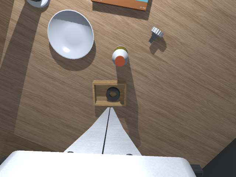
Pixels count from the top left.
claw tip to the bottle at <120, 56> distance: 11 in.
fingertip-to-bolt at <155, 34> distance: 18 in.
